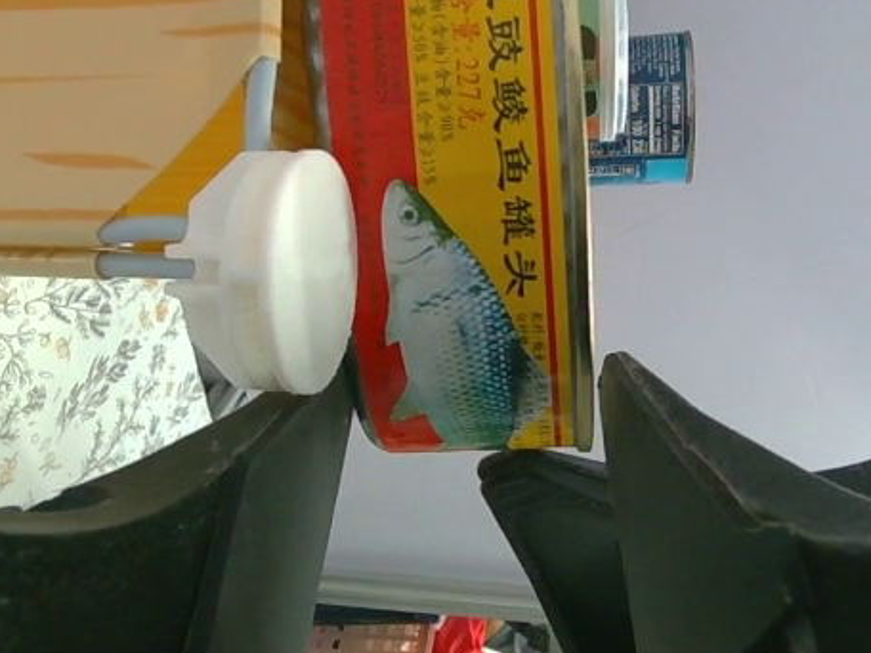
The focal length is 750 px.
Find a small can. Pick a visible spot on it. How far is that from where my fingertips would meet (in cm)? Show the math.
Where the fingertips would meet: pixel (467, 356), depth: about 14.9 cm
Small can: pixel (654, 153), depth: about 39.7 cm
Forward = object depth - fingertip depth = 39.7 - 14.9 = 24.8 cm
Right of the fingertips: about 9.4 cm
Down from the fingertips: about -7.7 cm
Straight-line distance = sqrt(forward^2 + right^2 + down^2) = sqrt(24.8^2 + 9.4^2 + (-7.7)^2) = 27.6 cm
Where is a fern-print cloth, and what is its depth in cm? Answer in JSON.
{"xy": [16, 388], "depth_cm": 46.8}
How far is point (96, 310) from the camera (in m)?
0.547
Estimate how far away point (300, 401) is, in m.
0.113
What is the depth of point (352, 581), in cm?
86.5
